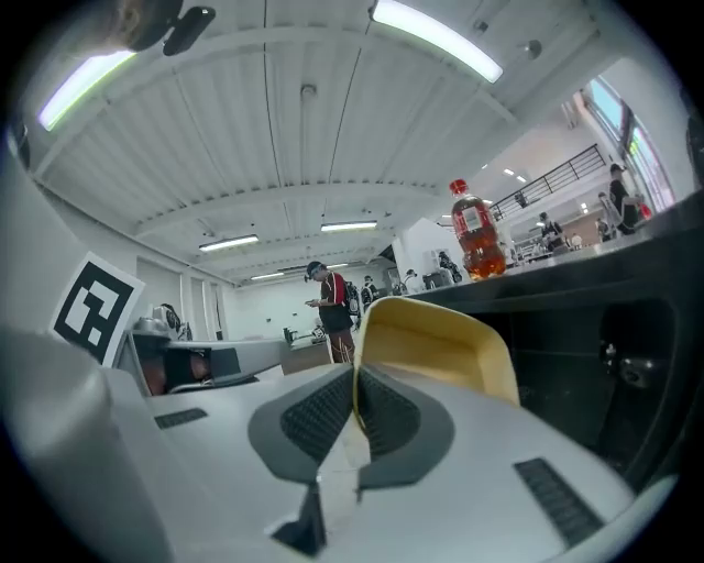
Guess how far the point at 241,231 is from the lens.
112.2 inches
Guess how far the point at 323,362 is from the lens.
54.7 inches
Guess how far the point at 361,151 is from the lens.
70.7 inches
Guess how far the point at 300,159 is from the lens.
68.3 inches
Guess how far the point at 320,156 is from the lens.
69.3 inches
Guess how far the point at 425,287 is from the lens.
148.8 inches
